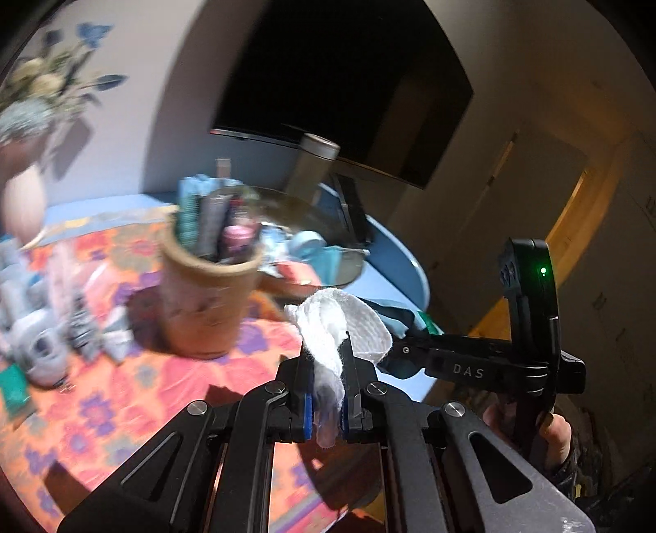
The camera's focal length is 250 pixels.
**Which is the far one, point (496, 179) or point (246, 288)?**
point (496, 179)

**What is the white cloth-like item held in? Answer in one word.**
Gripper

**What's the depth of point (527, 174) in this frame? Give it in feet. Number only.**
5.3

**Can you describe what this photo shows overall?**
A black gripper is holding a crumpled white cloth-like item over a table with a bright floral cover. The table also holds a container full of assorted items, a tray-like dish with more things in it, and some soft toys. The room around it is dim, and a hand can be seen on the right.

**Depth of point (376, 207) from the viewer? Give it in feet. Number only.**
3.6

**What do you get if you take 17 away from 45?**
Taking 17 away from 45 leaves 28.

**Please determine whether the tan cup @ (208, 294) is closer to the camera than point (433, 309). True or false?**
true

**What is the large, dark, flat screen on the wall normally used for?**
Watching shows and videos

